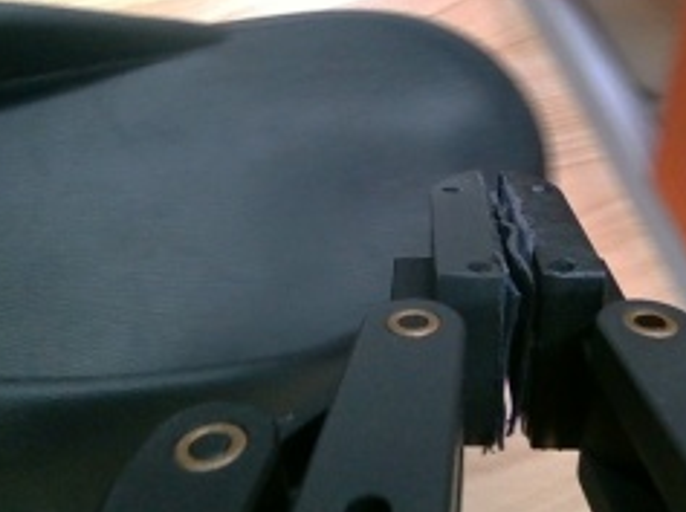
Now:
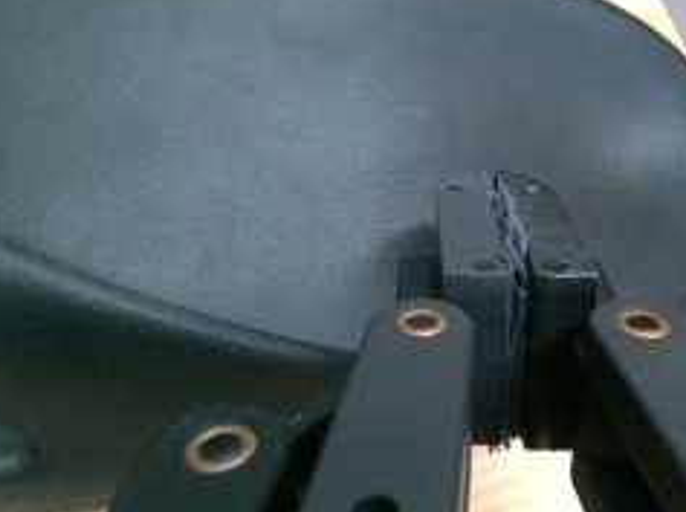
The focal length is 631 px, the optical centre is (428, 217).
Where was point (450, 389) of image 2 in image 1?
on the gripper
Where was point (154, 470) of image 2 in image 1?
on the gripper
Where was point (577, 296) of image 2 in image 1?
on the gripper
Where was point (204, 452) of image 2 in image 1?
on the gripper
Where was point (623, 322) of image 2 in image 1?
on the gripper
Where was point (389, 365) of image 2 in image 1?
on the gripper
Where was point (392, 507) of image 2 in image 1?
on the gripper
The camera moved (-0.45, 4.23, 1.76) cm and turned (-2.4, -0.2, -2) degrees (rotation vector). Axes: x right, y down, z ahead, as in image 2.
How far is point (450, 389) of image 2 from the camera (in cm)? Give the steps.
Match in image 1: it moves with the camera, so can't triangulate
Estimated depth: about 6.2 cm
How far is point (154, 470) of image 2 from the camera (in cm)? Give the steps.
Match in image 1: it moves with the camera, so can't triangulate
Estimated depth: about 5.4 cm
